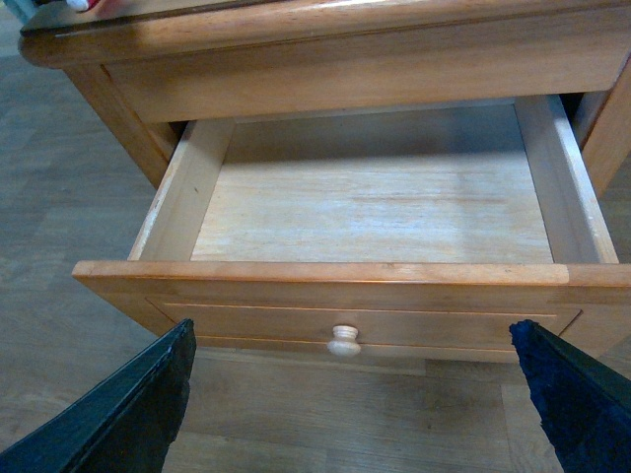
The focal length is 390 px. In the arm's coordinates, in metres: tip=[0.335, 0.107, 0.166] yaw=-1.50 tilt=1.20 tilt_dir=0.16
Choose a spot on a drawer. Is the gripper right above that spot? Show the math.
Drawer: pixel (375, 281)
Going straight down, the gripper lands: below the image
Gap right in the image ≈ 0.005 m
Gap up in the image ≈ 0.080 m
Image right, in the arm's axes = (cos(yaw), sin(yaw)) = (cos(-1.50), sin(-1.50)) = (0.071, -0.997)
Image up, in the arm's axes = (-sin(yaw), cos(yaw)) = (0.997, 0.071)
Move = gap right * image right + gap up * image up = 0.005 * (0.071, -0.997) + 0.080 * (0.997, 0.071) = (0.080, 0.001) m
New position = tip + move = (0.335, 0.107) + (0.080, 0.001) = (0.415, 0.108) m
Length of the move = sqrt(0.080^2 + 0.001^2) = 0.080 m
Lined up (within 0.02 m)? 0.080 >= 0.02, so no
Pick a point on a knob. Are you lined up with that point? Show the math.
Knob: pixel (344, 340)
Going straight down, the gripper lands: below the image
Gap right in the image ≈ -0.024 m
Gap up in the image ≈ 0.075 m
Image right, in the arm's axes = (cos(yaw), sin(yaw)) = (cos(-1.50), sin(-1.50)) = (0.071, -0.997)
Image up, in the arm's axes = (-sin(yaw), cos(yaw)) = (0.997, 0.071)
Move = gap right * image right + gap up * image up = -0.024 * (0.071, -0.997) + 0.075 * (0.997, 0.071) = (0.073, 0.029) m
New position = tip + move = (0.335, 0.107) + (0.073, 0.029) = (0.408, 0.136) m
Length of the move = sqrt(0.073^2 + 0.029^2) = 0.079 m
Lined up (within 0.02 m)? 0.079 >= 0.02, so no
